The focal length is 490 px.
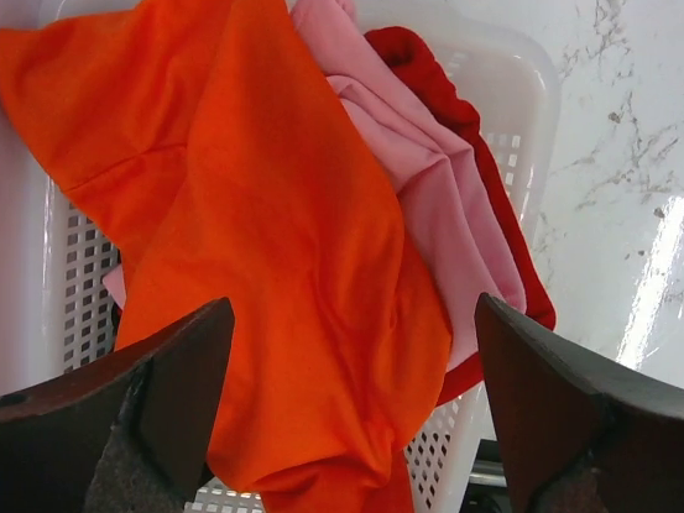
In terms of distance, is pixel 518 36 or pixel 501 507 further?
pixel 501 507

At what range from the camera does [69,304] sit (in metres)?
0.290

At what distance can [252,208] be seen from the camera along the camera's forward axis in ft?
0.828

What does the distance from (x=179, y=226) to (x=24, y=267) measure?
0.084 meters

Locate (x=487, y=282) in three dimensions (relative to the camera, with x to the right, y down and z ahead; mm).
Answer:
(69, 12, 229)

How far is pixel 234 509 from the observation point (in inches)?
16.30

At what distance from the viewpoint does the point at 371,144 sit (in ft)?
0.811

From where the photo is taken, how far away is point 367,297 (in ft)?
0.847

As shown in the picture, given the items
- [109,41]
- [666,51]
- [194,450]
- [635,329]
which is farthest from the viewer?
[635,329]

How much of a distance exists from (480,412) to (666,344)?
208 millimetres

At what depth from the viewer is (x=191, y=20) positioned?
23.3 centimetres

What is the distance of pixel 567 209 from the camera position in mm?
367

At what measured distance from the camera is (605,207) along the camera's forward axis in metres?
0.367

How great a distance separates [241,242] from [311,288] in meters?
0.046

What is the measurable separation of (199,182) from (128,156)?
0.147 feet

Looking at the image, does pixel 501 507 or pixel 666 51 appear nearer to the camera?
pixel 666 51

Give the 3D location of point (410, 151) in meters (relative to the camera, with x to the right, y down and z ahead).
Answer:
(0.036, -0.056, 0.258)

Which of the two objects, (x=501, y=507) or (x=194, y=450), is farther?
(x=501, y=507)

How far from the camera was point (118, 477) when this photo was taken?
80 millimetres

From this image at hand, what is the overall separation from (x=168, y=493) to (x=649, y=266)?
1.312 feet

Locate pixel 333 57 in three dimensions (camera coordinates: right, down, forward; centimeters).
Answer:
(-0.4, -9.4, 22.6)

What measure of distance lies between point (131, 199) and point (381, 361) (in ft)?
0.539

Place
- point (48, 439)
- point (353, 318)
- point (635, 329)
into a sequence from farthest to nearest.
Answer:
point (635, 329) → point (353, 318) → point (48, 439)
